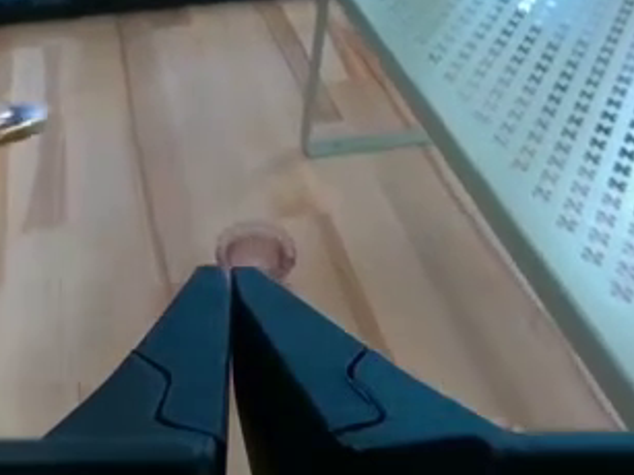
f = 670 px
<question>quick check: the spot at 182,162 or the spot at 568,252 closer to cam?</question>
<answer>spot at 568,252</answer>
<question>Which is farther out, the spot at 42,222 or the spot at 213,329?</question>
<answer>spot at 42,222</answer>
<question>Camera distance of the spot at 157,381, in centimeters?</question>
<answer>7</answer>
<question>Tell me the distance between the camera and the spot at 476,217. (in centimeters)</question>
<answer>49</answer>
